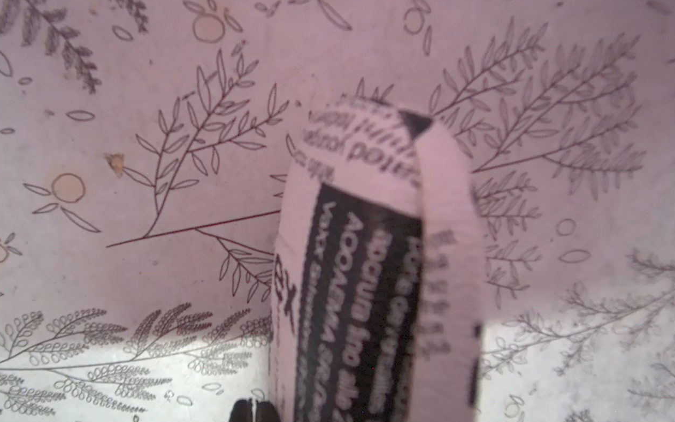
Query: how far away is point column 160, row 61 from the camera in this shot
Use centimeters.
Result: About 8.7 centimeters.
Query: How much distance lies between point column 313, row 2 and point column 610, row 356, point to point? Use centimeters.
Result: About 16.0 centimeters.
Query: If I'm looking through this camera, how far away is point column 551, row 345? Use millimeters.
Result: About 149 millimeters.
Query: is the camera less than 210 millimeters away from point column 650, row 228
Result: Yep.
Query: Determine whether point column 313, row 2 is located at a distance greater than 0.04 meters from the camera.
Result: Yep.
